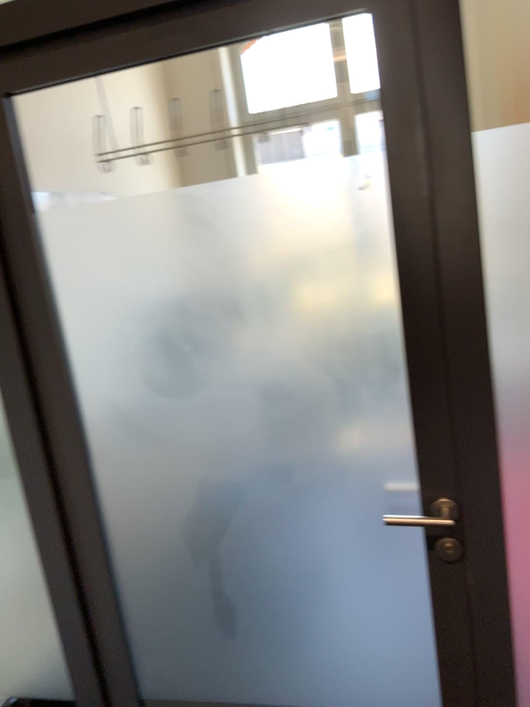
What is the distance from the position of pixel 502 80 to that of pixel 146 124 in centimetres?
263

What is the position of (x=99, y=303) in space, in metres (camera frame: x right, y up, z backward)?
(-0.36, 0.09, -1.31)

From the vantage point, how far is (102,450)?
4.56ft

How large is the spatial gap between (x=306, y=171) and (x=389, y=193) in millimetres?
168

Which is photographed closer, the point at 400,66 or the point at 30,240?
the point at 400,66

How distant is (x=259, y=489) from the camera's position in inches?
52.1

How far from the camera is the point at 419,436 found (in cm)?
121

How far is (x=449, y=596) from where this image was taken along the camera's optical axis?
1.25m

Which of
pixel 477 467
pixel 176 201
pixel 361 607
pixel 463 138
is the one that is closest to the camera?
pixel 463 138

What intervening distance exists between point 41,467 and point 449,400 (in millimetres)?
931

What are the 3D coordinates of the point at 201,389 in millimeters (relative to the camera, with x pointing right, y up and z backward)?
(-137, -96, -1302)

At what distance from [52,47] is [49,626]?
137 centimetres

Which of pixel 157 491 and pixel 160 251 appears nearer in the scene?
pixel 160 251

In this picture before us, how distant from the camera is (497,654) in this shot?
1.22 metres

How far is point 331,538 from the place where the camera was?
131 centimetres

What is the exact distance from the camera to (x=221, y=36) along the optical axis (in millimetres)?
1120

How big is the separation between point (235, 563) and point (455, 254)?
0.84 m

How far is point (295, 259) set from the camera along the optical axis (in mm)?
1198

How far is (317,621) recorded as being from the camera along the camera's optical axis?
1.36 m

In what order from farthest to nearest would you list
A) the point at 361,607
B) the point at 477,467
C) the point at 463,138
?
1. the point at 361,607
2. the point at 477,467
3. the point at 463,138

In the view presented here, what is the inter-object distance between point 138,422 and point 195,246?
0.43 metres

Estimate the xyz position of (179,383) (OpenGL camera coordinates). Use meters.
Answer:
(-0.19, -0.08, -1.31)

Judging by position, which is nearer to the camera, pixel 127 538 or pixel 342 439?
pixel 342 439
